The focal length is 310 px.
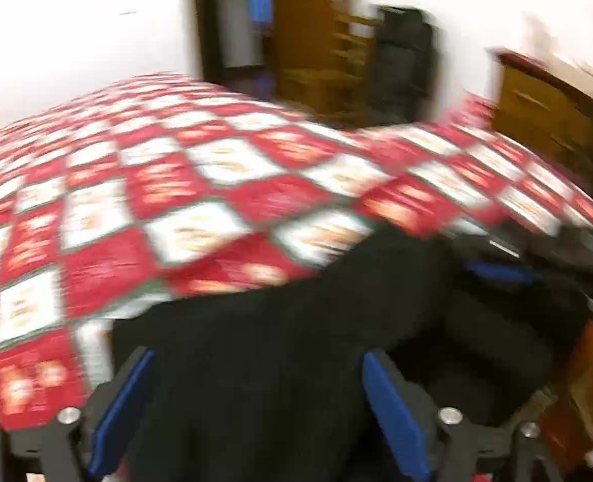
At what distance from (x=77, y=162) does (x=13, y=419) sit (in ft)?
1.48

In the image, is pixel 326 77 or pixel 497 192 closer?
pixel 497 192

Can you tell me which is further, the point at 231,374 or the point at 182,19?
the point at 182,19

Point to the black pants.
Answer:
[292,356]

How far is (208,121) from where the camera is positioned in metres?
0.53

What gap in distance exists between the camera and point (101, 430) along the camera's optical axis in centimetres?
5.8

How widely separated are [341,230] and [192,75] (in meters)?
2.35

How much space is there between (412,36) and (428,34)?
11.6 cm

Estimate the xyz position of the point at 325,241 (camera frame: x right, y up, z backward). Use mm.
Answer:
(26, 0, -283)

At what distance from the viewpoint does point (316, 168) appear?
39.1 cm

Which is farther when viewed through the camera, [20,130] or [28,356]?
[20,130]

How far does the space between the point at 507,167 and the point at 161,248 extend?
54.1cm

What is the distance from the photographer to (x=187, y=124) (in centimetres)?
52.4

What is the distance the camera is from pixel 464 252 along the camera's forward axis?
0.533 ft

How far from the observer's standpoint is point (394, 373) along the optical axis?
96 millimetres

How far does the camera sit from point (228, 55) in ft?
11.73

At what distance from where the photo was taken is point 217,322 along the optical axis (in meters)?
0.19

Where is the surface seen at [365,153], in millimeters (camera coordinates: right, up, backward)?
(96, 118, -407)
